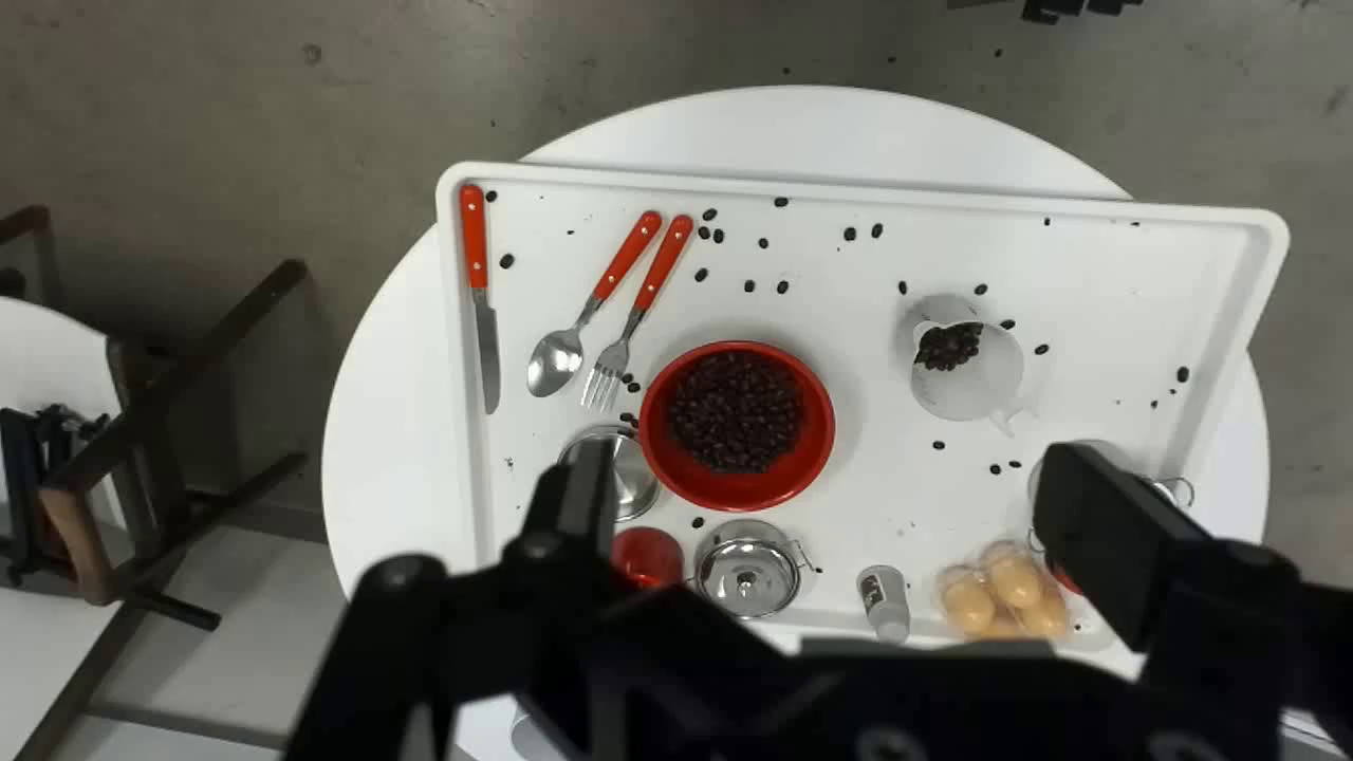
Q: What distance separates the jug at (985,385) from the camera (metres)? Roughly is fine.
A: 0.67 metres.
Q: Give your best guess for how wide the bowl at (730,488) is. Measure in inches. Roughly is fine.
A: 6 inches.
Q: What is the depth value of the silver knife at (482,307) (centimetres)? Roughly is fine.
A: 68 centimetres.
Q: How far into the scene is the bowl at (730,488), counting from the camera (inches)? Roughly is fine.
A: 27 inches.
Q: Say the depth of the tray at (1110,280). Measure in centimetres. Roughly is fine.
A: 63 centimetres.
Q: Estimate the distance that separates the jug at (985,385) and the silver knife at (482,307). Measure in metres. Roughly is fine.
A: 0.44 metres.
